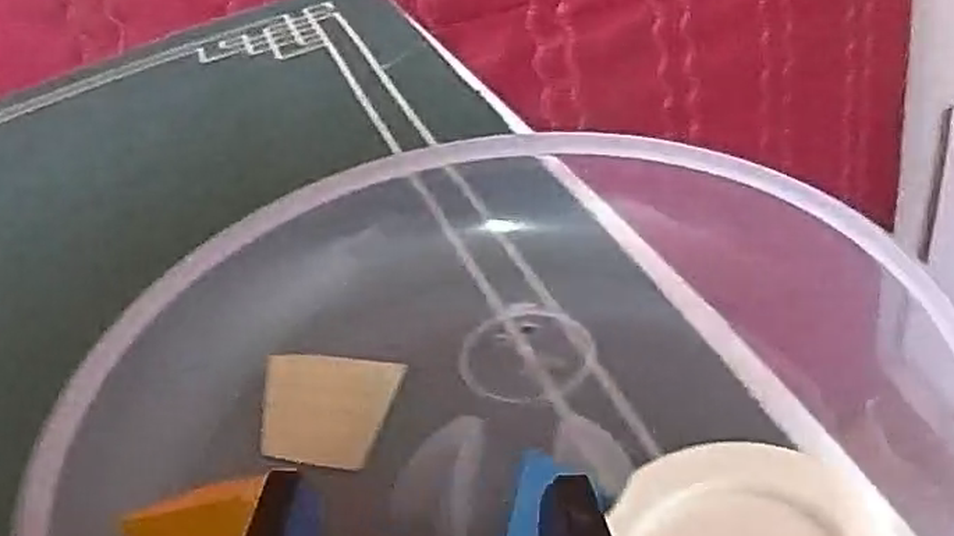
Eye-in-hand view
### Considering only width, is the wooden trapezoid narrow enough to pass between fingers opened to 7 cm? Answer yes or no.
Yes

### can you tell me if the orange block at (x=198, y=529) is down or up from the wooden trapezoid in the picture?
Down

